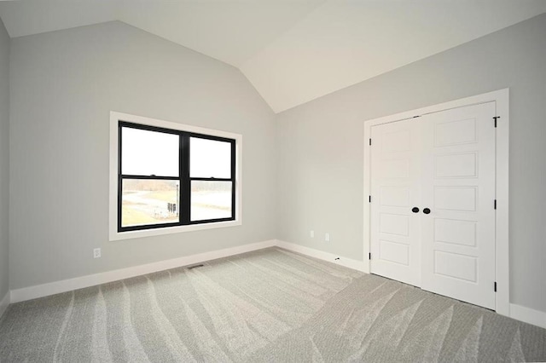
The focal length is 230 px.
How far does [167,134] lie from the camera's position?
12.0 feet

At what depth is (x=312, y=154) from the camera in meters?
4.29

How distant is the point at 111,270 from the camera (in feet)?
9.99

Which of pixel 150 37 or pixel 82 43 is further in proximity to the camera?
pixel 150 37

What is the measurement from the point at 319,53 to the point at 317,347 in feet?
11.8

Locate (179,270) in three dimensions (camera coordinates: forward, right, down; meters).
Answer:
(3.45, -1.40, 1.34)

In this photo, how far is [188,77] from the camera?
12.3 ft

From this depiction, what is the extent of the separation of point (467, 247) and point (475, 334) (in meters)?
0.93

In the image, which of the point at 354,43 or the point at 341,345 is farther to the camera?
the point at 354,43

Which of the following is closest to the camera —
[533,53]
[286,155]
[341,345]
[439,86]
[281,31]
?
[341,345]

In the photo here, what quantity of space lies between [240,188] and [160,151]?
151 centimetres

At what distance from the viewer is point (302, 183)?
14.7 feet

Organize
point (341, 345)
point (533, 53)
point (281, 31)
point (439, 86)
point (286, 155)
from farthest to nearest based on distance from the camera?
1. point (286, 155)
2. point (281, 31)
3. point (439, 86)
4. point (533, 53)
5. point (341, 345)

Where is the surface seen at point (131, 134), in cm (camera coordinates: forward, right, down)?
(333, -204, -68)

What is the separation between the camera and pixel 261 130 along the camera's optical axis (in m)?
4.75

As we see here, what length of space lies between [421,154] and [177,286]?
139 inches

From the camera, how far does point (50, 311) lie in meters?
2.32

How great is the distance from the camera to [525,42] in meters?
2.25

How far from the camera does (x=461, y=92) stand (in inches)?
104

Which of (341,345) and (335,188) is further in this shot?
(335,188)

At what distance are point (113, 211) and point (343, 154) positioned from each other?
3.47 m

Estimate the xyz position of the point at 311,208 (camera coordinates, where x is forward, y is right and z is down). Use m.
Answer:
(4.30, 0.72, 0.50)

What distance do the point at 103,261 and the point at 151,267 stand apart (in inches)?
23.8
